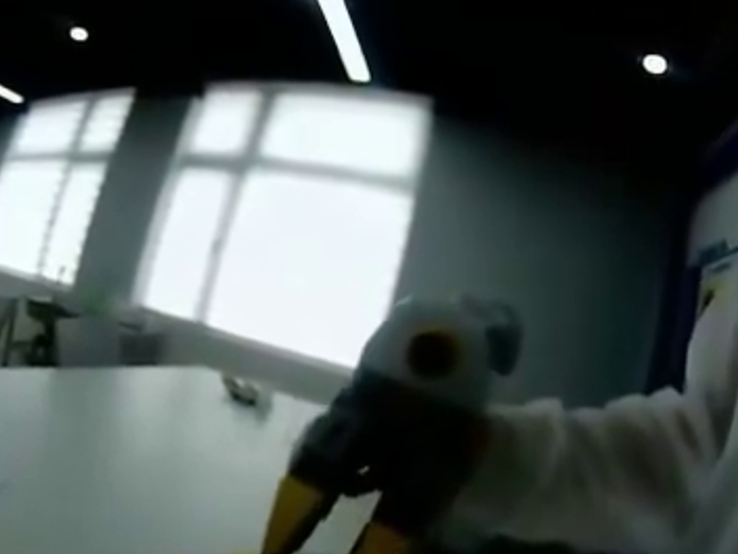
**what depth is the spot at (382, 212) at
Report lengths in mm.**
2598 millimetres.

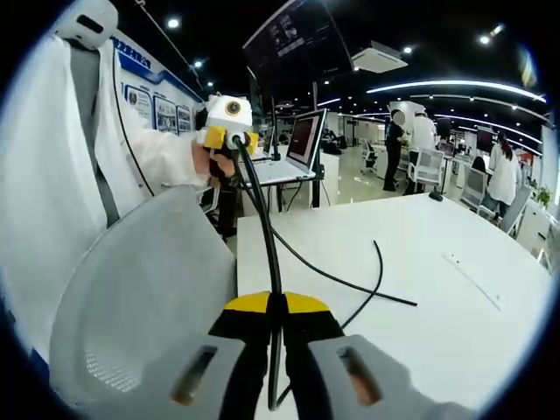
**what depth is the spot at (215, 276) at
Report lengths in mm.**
360 millimetres.

